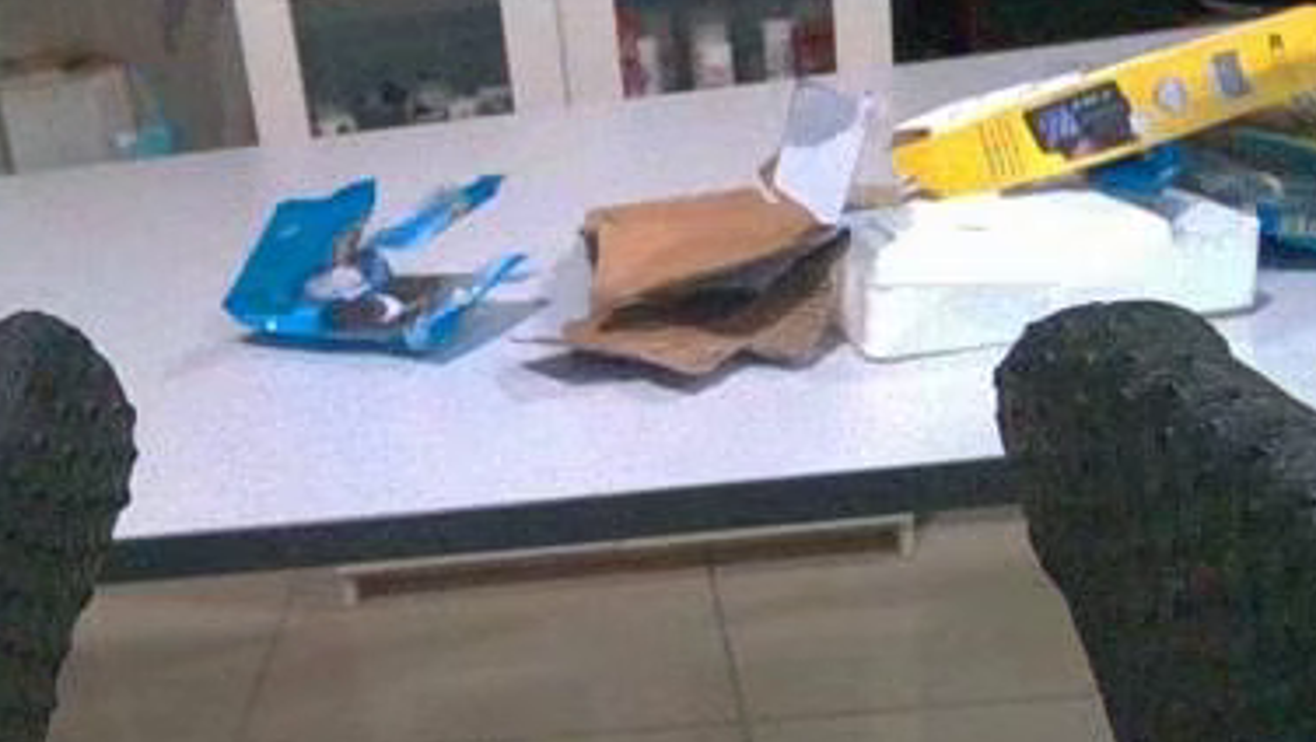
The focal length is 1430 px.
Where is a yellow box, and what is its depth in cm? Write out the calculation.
Location: (1041, 131)
Opposite edges: (1126, 59), (1150, 143)
Apparent size = sqrt((1150 - 1126)**2 + (143 - 59)**2) = 87 px
Physical size ~ 3.4 cm
Depth = focal length * physical size / apparent size = 1430 * 3.4 / 87 = 55.9 cm
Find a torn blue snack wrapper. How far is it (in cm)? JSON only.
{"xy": [316, 285], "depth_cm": 64.4}
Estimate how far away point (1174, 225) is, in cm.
52.6
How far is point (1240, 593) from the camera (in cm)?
7.4
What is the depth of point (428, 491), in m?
0.458
